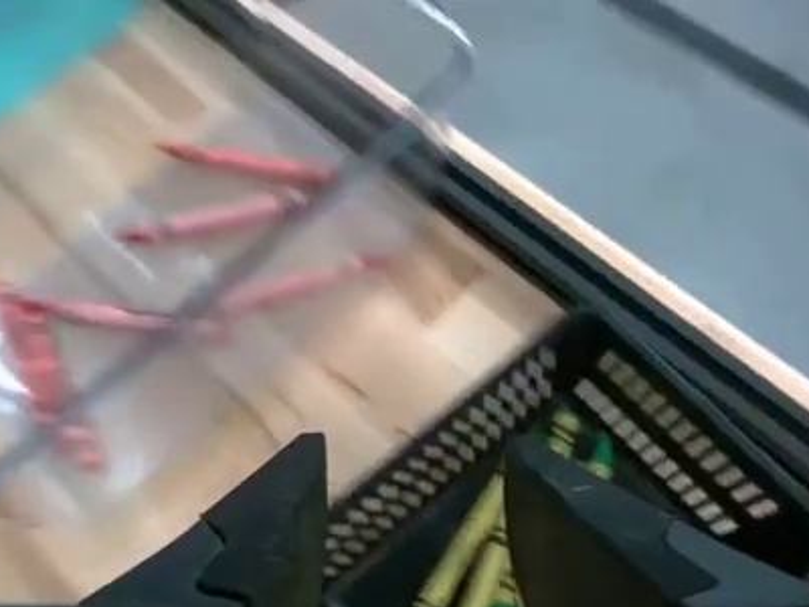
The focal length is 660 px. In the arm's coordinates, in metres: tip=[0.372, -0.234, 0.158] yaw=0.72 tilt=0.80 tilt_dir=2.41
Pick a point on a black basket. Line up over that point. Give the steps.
Black basket: at (686, 458)
Going straight down, the gripper lands at: (440, 578)
Offset right in the image ≈ 0.090 m
Offset up in the image ≈ 0.038 m
Image right, in the arm's axes = (cos(yaw), sin(yaw)) = (cos(0.72), sin(0.72)) = (0.752, 0.659)
Image up, in the arm's axes = (-sin(yaw), cos(yaw)) = (-0.659, 0.752)
Move = offset right * image right + offset up * image up = 0.090 * (0.752, 0.659) + 0.038 * (-0.659, 0.752) = (0.043, 0.088) m
Target = tip + move = (0.372, -0.234) + (0.043, 0.088) = (0.415, -0.146) m
Distance to move = sqrt(0.043^2 + 0.088^2) = 0.098 m
Lined up before the move (within 0.02 m)? 0.098 >= 0.02, so no
